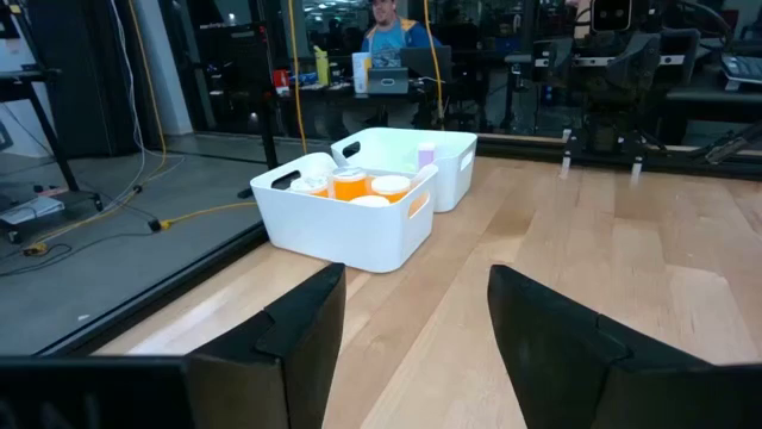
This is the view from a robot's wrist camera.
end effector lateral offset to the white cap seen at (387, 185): left by 0.8 centimeters
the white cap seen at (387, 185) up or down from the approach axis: down
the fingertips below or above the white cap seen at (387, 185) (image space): below
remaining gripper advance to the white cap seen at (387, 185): 35.6 centimeters
